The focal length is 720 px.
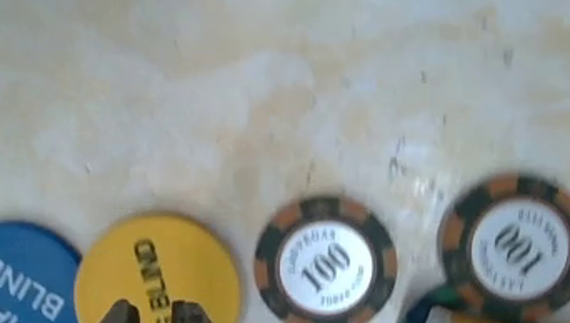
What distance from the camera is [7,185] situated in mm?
202

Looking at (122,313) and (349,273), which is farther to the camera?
(349,273)

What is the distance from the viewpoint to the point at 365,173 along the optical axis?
0.680ft

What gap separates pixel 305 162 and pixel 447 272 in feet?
0.163

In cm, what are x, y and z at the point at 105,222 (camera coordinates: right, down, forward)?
(-5.2, 1.8, 20.5)

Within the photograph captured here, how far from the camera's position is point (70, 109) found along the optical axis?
0.202 metres

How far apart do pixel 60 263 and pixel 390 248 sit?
9.4 centimetres

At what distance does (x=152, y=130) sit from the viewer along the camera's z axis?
0.203 m

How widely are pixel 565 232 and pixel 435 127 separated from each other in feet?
0.149

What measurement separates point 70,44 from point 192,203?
5.7 centimetres

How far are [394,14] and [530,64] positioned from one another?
39mm

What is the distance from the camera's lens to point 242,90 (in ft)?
0.667

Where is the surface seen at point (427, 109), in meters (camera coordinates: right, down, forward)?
(0.038, -0.014, 0.206)

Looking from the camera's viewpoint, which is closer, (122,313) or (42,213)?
(122,313)

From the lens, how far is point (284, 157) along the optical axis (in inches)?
8.09

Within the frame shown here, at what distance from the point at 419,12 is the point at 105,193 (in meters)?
0.100

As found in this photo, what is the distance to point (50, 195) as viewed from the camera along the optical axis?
0.203m

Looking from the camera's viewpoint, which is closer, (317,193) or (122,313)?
(122,313)

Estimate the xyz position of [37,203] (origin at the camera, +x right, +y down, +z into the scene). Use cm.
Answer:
(-7.2, 1.2, 20.3)

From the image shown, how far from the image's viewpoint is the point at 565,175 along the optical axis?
209mm

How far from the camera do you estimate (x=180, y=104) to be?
0.203 meters
